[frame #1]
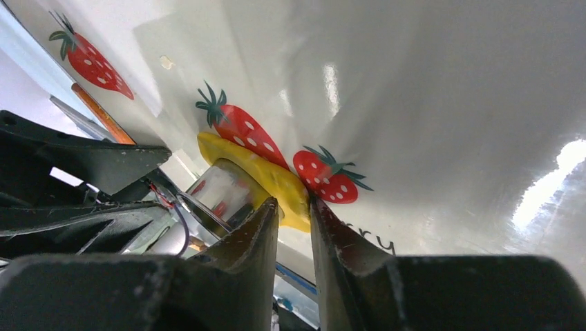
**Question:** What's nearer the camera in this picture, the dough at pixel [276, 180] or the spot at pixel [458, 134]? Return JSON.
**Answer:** {"value": "spot at pixel [458, 134]"}

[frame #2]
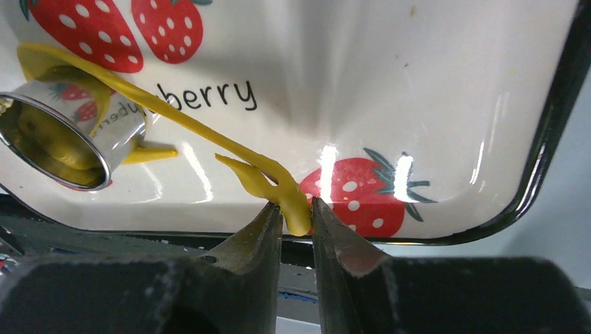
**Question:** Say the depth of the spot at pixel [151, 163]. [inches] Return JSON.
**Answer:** {"value_in": 7.8}

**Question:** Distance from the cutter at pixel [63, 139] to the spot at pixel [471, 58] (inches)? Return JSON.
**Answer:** {"value_in": 8.0}

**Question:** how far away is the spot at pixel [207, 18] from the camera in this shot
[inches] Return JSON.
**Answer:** {"value_in": 4.9}

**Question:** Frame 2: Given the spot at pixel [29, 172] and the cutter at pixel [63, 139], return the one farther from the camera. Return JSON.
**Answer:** {"value": "spot at pixel [29, 172]"}

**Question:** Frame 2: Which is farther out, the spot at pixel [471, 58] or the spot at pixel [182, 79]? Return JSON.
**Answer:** {"value": "spot at pixel [182, 79]"}

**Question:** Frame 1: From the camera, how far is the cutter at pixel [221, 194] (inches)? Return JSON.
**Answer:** {"value_in": 6.1}

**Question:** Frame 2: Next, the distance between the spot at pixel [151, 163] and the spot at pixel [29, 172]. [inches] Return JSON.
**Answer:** {"value_in": 4.8}

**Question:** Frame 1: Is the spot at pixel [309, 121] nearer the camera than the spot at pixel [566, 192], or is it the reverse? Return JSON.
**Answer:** {"value": "spot at pixel [566, 192]"}

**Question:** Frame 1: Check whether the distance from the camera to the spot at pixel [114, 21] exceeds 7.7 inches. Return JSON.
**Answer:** {"value": false}

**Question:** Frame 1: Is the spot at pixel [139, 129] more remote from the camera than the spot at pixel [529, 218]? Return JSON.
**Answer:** {"value": true}

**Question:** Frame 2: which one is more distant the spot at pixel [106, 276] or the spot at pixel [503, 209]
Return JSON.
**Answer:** {"value": "spot at pixel [503, 209]"}

